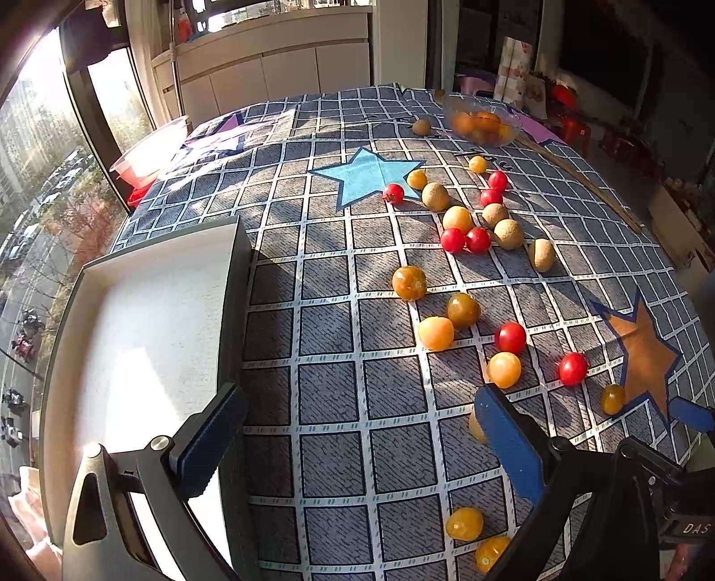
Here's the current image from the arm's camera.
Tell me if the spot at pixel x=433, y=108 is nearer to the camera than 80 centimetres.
yes
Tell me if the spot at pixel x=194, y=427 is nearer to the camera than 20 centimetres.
yes
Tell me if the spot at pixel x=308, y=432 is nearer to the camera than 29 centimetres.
yes
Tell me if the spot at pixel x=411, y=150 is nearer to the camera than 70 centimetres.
yes
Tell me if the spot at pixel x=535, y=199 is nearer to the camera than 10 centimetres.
no
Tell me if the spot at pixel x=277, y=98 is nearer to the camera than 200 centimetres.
yes
